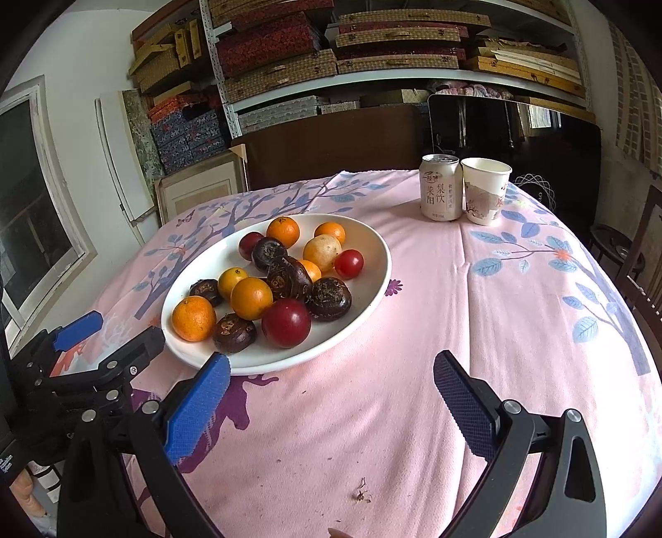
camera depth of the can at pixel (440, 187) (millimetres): 307
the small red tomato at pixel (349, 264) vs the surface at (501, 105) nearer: small red tomato at pixel (349, 264)
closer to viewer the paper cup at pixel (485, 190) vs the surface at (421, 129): paper cup at pixel (485, 190)
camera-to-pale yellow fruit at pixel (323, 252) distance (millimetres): 263
